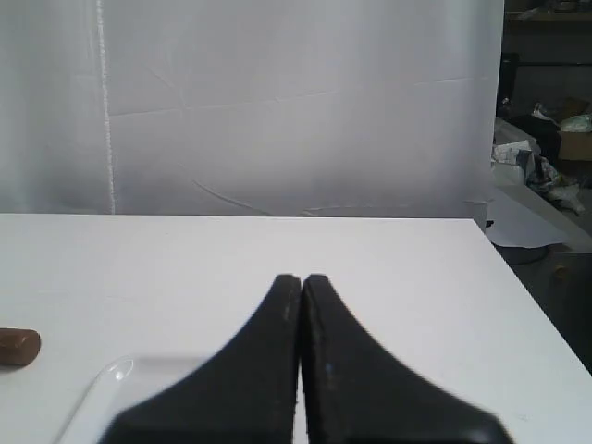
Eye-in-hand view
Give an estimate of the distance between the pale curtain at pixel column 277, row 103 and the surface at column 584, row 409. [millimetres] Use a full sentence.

From the pale curtain at pixel column 277, row 103 to the surface at column 584, row 409 it is 572 mm.

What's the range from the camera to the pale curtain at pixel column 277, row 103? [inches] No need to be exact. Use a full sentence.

Looking through the camera, the pale curtain at pixel column 277, row 103 is about 30 in away.

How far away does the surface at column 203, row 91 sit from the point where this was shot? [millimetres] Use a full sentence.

Looking through the camera, the surface at column 203, row 91 is about 749 mm away.

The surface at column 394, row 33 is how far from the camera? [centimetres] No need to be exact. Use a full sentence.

In this image, the depth of the surface at column 394, row 33 is roughly 71 cm.

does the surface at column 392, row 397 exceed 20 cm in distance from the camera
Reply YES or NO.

NO

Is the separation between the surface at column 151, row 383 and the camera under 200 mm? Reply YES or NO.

NO

